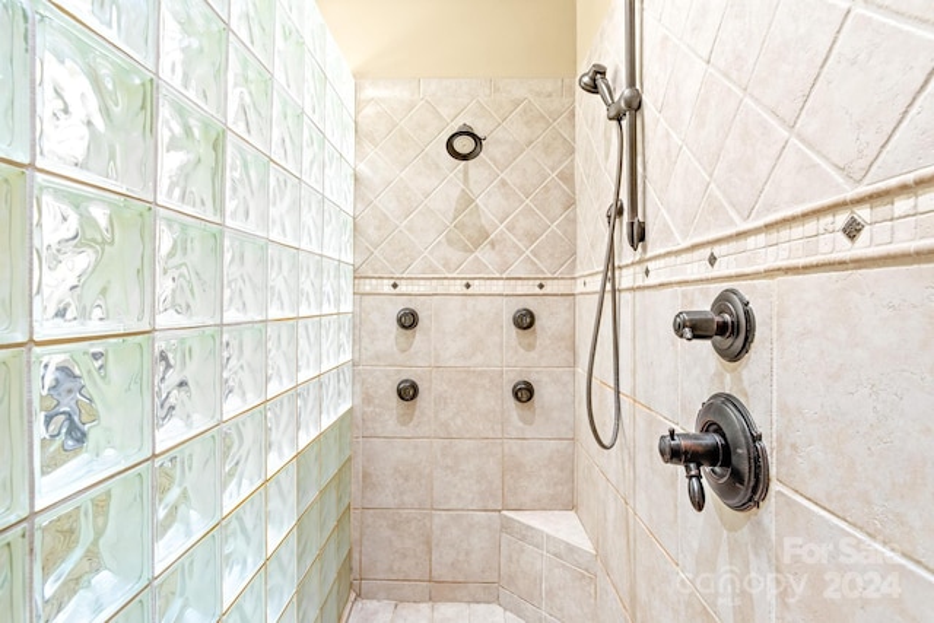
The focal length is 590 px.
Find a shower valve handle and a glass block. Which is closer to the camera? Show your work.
Shower valve handle: pixel (693, 458), depth ~ 90.9 cm
Glass block: pixel (89, 412), depth ~ 73.1 cm
Compare the depths: 73.1 < 90.9
Answer: glass block
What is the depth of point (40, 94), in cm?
66.8
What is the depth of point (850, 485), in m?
0.710
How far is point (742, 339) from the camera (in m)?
0.891
